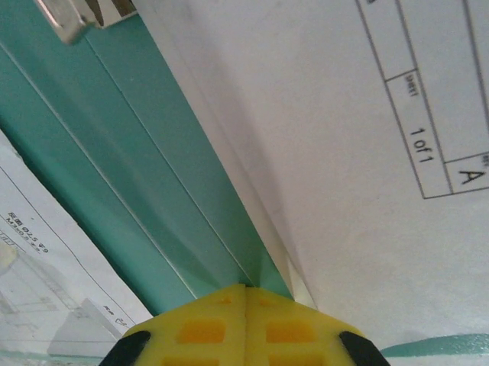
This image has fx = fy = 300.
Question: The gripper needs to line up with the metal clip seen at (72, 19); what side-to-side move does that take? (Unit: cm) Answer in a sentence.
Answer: Taken left-right from the claw, the metal clip seen at (72, 19) is located 3 centimeters to the left.

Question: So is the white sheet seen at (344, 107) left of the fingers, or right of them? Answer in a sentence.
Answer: The white sheet seen at (344, 107) is positioned to the gripper's right.

